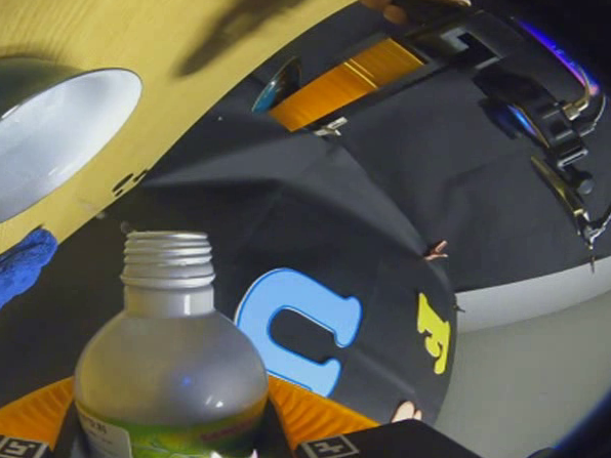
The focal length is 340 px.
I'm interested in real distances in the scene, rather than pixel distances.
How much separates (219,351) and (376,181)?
693 millimetres

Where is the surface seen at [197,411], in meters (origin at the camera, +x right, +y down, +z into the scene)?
(-0.025, 0.057, 0.073)

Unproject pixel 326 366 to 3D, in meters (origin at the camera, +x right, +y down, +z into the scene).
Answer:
(0.063, 0.307, 0.617)

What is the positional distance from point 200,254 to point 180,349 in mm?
33

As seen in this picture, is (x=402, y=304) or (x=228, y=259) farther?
(x=402, y=304)

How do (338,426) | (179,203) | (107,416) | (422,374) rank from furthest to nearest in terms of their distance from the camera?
(422,374), (179,203), (338,426), (107,416)

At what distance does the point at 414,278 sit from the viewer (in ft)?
2.612

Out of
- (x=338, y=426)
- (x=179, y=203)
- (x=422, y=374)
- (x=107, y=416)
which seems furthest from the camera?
(x=422, y=374)

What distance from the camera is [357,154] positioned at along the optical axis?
697 millimetres

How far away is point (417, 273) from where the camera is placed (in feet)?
2.629

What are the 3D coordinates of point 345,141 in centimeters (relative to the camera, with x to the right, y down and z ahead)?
(9.9, -20.9, 69.0)

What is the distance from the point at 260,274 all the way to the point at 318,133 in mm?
348

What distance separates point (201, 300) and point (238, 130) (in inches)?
23.46

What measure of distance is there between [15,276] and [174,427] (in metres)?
0.312

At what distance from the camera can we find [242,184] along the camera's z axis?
622 mm

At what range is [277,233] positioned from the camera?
64.2 cm

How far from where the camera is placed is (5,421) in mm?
52

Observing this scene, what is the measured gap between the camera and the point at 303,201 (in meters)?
0.667

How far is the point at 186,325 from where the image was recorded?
8.7 cm

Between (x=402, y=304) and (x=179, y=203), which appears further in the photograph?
(x=402, y=304)

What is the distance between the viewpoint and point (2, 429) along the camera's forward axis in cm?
4.8

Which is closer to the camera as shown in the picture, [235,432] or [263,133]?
[235,432]

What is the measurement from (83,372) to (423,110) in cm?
86.2
